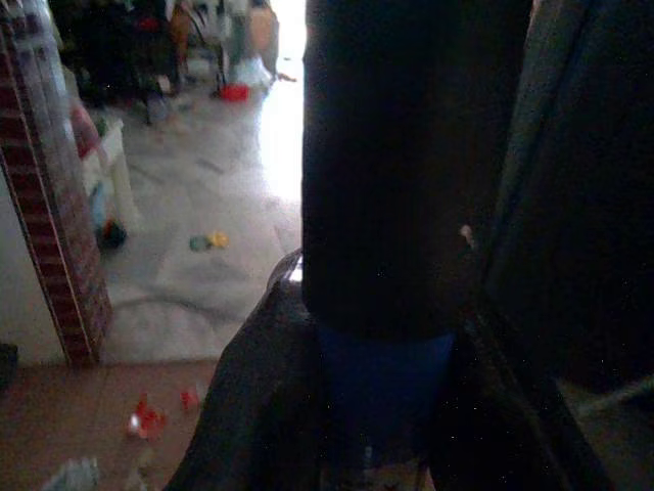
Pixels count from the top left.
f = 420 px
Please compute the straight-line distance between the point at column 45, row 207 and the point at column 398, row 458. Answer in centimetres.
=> 86.8 centimetres
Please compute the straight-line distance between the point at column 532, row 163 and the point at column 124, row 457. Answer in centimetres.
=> 104.0 centimetres
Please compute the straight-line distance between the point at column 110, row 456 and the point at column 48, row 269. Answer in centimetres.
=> 38.9 centimetres
